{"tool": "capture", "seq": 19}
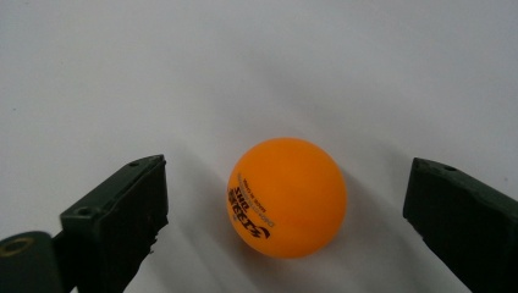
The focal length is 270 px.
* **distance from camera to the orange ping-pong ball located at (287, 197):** 75 millimeters
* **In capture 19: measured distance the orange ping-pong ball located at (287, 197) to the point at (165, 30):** 120 millimeters
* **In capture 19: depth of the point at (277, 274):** 99 millimeters
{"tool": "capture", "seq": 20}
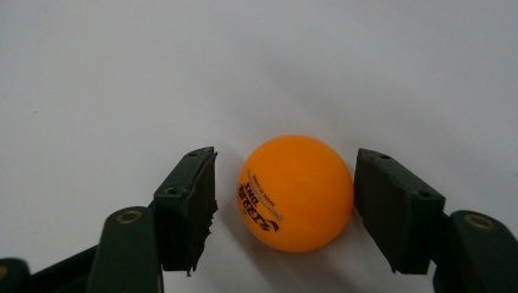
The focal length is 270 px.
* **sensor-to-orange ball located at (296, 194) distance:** 77 millimeters
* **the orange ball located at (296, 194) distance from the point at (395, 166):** 29 millimeters
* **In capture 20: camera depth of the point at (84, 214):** 114 millimeters
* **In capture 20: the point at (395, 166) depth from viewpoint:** 75 millimeters
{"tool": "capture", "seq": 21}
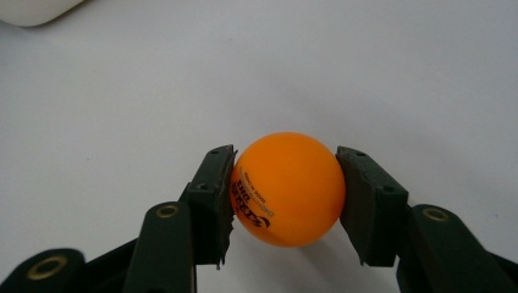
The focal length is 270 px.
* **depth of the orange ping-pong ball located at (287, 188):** 68 millimeters
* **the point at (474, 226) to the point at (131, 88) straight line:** 215 millimeters
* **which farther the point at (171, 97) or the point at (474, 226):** the point at (171, 97)
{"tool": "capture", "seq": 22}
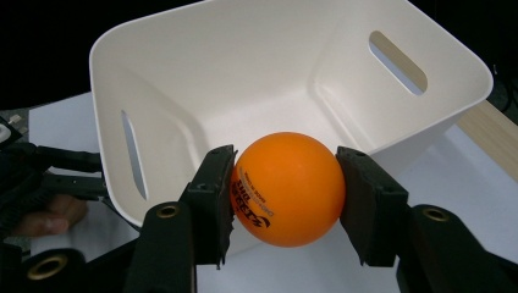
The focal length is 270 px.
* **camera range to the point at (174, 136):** 318 millimeters
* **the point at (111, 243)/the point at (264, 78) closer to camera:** the point at (111, 243)
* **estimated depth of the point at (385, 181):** 75 millimeters
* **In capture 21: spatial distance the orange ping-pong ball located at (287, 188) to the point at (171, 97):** 135 millimeters
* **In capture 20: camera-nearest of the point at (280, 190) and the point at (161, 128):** the point at (280, 190)
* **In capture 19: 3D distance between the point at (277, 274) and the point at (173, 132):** 75 millimeters
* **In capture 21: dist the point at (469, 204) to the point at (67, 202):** 217 millimeters
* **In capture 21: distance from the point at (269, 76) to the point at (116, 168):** 112 millimeters
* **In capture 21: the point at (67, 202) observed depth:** 155 millimeters
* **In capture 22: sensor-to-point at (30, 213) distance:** 216 millimeters
